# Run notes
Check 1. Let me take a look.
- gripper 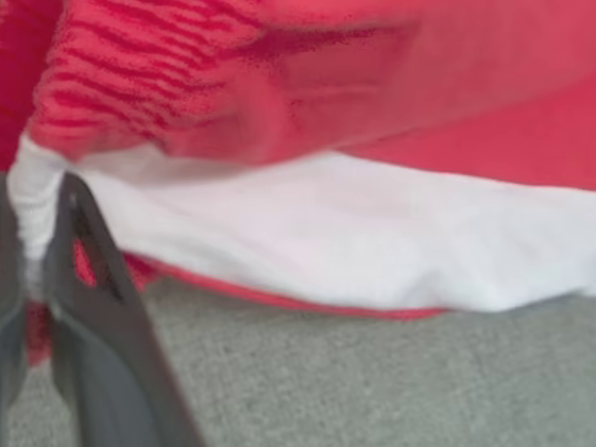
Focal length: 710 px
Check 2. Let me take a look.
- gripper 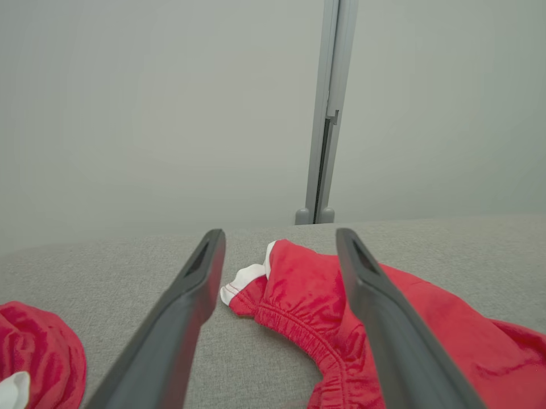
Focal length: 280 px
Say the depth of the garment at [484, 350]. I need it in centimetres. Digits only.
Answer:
19.7
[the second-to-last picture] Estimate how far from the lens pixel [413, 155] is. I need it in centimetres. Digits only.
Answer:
17.9
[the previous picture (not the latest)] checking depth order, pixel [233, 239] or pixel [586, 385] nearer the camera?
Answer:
pixel [233, 239]
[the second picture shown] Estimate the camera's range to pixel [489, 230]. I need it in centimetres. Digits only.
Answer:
44.6
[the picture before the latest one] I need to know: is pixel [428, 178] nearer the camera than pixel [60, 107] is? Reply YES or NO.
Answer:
NO
